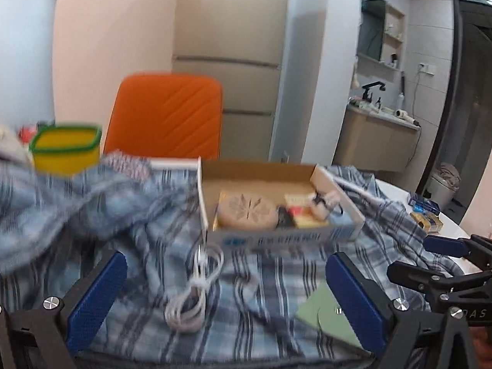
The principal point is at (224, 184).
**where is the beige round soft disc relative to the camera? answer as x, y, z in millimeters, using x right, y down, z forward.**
(22, 35, 304)

